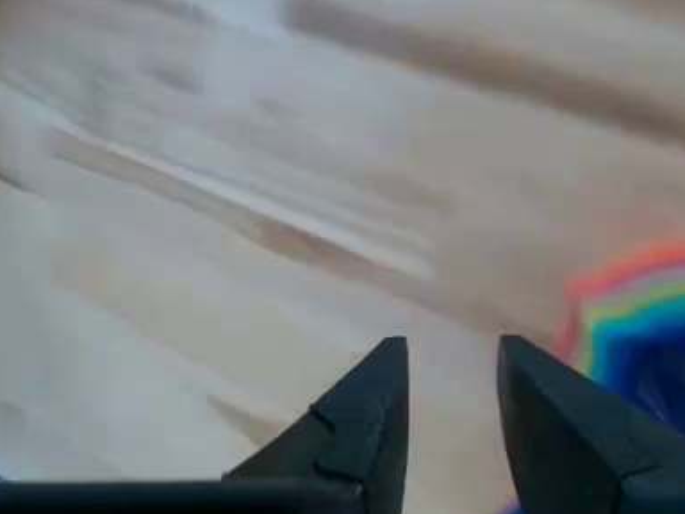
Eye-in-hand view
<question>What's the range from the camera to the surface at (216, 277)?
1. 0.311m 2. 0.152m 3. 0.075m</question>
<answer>1</answer>
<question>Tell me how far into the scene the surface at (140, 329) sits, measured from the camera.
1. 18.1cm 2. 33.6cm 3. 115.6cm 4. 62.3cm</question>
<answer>2</answer>
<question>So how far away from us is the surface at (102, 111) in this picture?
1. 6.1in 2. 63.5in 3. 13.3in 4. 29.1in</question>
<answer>3</answer>
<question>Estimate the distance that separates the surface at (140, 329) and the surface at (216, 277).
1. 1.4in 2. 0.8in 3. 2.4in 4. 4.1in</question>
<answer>3</answer>
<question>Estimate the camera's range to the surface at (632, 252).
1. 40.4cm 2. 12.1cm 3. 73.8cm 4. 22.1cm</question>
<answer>4</answer>
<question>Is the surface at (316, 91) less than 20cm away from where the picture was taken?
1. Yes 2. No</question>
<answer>2</answer>
